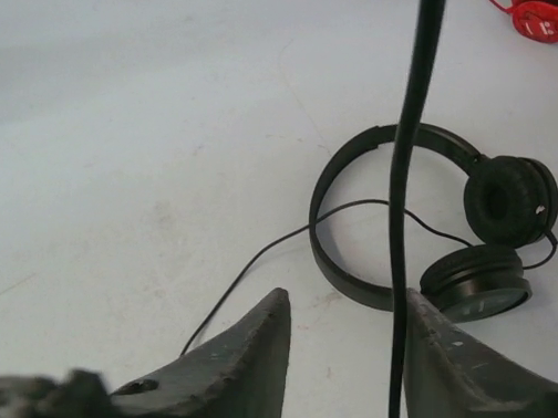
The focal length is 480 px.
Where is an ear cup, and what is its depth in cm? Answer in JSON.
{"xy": [504, 194], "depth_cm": 34.2}
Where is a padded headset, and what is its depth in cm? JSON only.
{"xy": [475, 285], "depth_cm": 29.3}
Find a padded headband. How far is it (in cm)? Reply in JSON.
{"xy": [438, 140], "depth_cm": 39.8}
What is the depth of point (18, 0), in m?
0.47
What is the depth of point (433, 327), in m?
0.11
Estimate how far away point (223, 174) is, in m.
0.39
